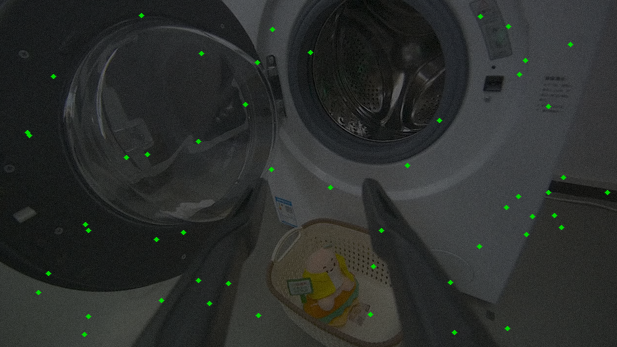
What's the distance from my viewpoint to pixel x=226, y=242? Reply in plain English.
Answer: Pixel x=226, y=242 is at a depth of 8.0cm.
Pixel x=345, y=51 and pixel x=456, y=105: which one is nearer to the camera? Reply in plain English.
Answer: Weighing pixel x=345, y=51 against pixel x=456, y=105 for camera distance, the nearer is pixel x=456, y=105.
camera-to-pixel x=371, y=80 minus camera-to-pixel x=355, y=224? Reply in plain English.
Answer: Behind pixel x=355, y=224, at a greater camera distance, sits pixel x=371, y=80, by 17.5cm.
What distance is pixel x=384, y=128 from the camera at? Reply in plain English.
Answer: The distance from the camera to pixel x=384, y=128 is 85.0cm.
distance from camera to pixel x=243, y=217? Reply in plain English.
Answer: The camera is separated from pixel x=243, y=217 by 8.9cm.
